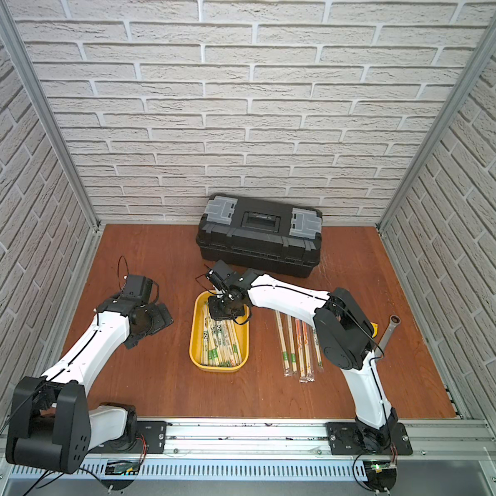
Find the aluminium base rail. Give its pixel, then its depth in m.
(134, 460), 0.739 m
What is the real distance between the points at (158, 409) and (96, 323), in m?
0.378
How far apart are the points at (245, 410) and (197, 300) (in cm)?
33.4
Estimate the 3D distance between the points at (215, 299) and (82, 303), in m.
0.473
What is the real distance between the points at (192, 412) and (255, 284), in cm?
40.0
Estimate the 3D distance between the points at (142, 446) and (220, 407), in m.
0.211
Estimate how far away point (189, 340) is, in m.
0.854
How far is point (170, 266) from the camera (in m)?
1.095
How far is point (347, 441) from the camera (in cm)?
74.7
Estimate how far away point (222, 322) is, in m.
0.934
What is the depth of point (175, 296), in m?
1.019
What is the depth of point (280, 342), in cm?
91.8
